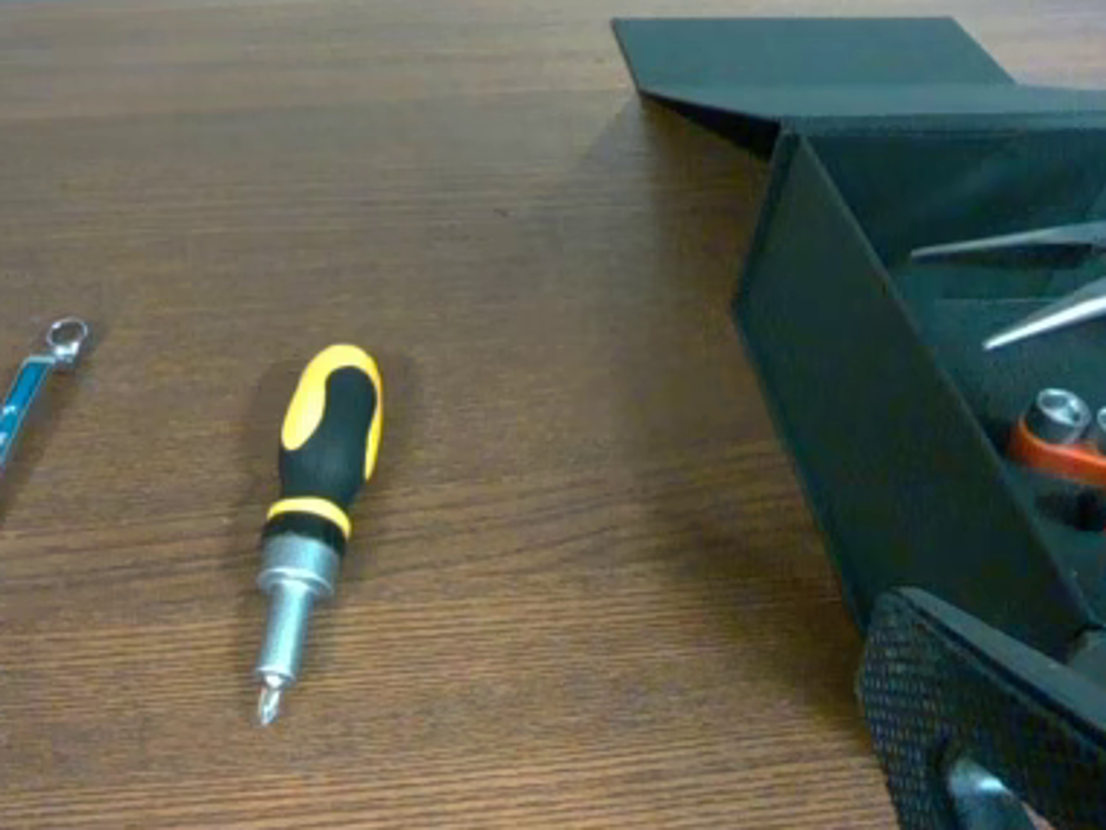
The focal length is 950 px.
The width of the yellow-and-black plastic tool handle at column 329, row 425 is 2.8 centimeters.
